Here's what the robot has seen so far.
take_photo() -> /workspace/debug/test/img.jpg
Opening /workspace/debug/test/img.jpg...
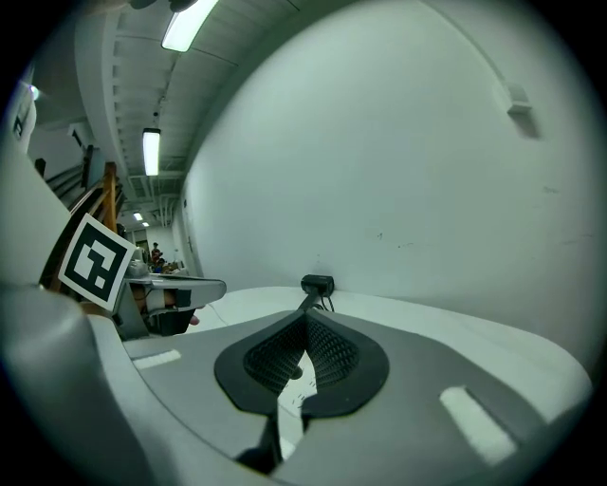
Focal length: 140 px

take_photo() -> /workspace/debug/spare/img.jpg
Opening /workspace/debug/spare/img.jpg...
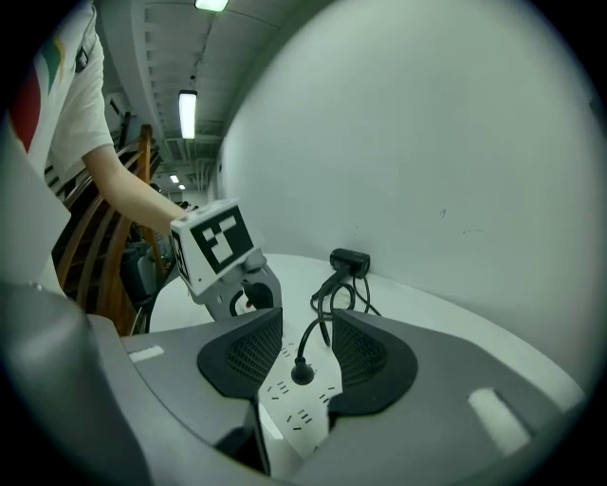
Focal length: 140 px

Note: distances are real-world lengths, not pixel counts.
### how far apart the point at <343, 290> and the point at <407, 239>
about 21.9 centimeters

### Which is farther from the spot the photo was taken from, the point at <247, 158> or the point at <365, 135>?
the point at <247, 158>

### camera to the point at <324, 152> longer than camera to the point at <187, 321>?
yes

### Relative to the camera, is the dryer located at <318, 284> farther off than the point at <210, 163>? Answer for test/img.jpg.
no

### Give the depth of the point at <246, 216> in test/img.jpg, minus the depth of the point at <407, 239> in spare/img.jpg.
53.2 centimeters

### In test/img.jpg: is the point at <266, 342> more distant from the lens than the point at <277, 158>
no

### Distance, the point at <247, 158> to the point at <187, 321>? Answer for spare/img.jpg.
about 137.5 centimeters

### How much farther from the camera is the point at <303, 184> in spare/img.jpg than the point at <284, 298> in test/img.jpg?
8.7 centimeters

